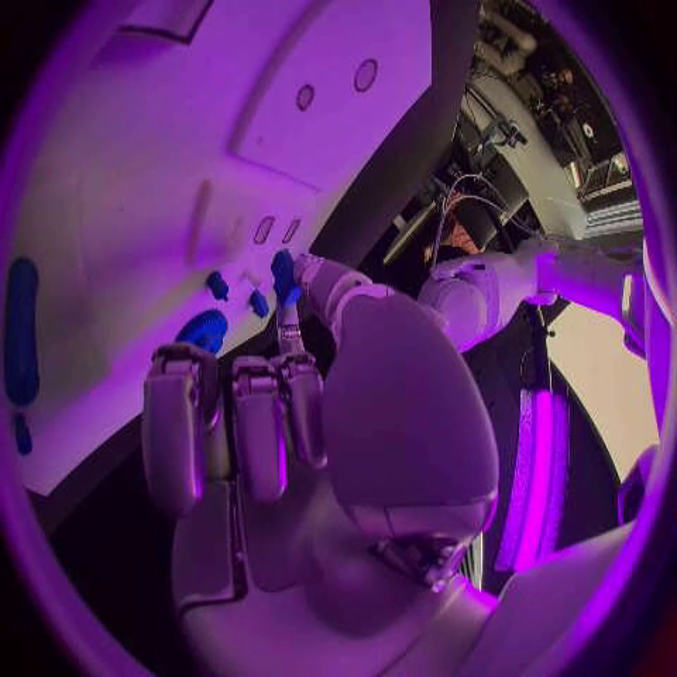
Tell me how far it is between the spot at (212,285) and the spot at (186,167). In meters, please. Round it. 0.09 metres
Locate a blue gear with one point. (202,329)
